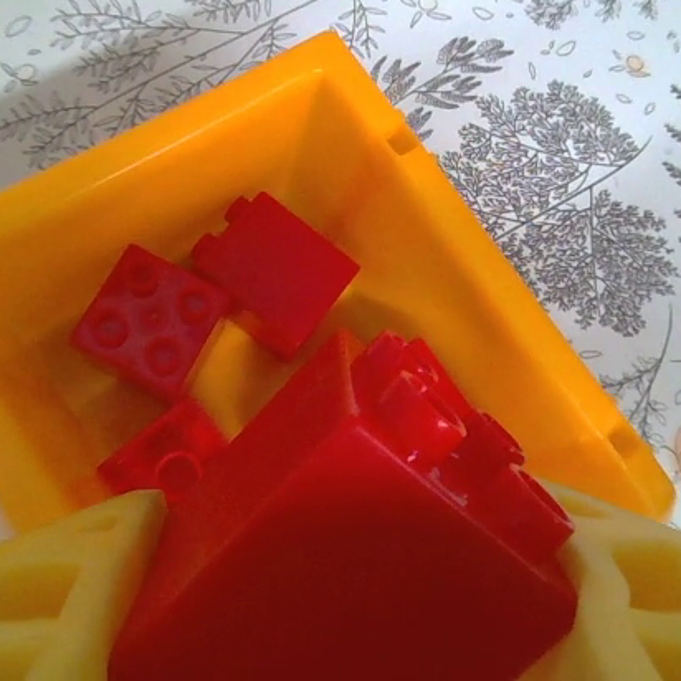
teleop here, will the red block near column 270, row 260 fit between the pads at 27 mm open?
no

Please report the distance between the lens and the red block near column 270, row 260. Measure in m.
0.189 m or so.

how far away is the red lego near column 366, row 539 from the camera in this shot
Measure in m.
That's 0.068 m.

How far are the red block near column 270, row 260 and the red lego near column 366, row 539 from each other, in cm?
About 12.7 cm, straight-line.

